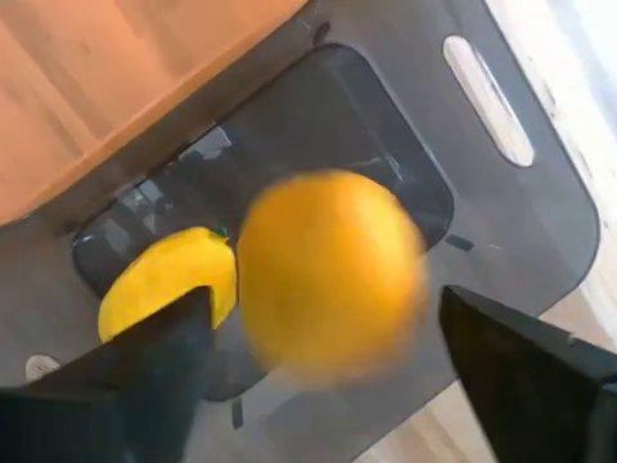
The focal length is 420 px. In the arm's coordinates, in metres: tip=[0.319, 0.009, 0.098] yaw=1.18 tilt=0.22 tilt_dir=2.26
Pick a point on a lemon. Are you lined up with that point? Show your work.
Lemon: pixel (329, 275)
Where the gripper would land: (328, 286)
Error right in the image: about 0.001 m
Error up in the image: about 0.004 m
Image right, in the arm's axes = (cos(yaw), sin(yaw)) = (cos(1.18), sin(1.18)) = (0.381, 0.925)
Image up, in the arm's axes = (-sin(yaw), cos(yaw)) = (-0.925, 0.381)
Move = error right * image right + error up * image up = 0.001 * (0.381, 0.925) + 0.004 * (-0.925, 0.381) = (-0.003, 0.002) m
New position = tip + move = (0.319, 0.009) + (-0.003, 0.002) = (0.316, 0.011) m
Length of the move = sqrt((-0.003)^2 + 0.002^2) = 0.004 m
Lined up (within 0.02 m)? 0.004 < 0.02, so yes
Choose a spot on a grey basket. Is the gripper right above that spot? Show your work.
Grey basket: pixel (519, 220)
Where the gripper would land: (328, 286)
Error right in the image: about 0.126 m
Error up in the image: about 0.006 m
Image right, in the arm's axes = (cos(yaw), sin(yaw)) = (cos(1.18), sin(1.18)) = (0.381, 0.925)
Image up, in the arm's axes = (-sin(yaw), cos(yaw)) = (-0.925, 0.381)
Move = error right * image right + error up * image up = 0.126 * (0.381, 0.925) + 0.006 * (-0.925, 0.381) = (0.042, 0.119) m
New position = tip + move = (0.319, 0.009) + (0.042, 0.119) = (0.361, 0.128) m
Length of the move = sqrt(0.042^2 + 0.119^2) = 0.126 m
Lined up (within 0.02 m)? 0.126 >= 0.02, so no
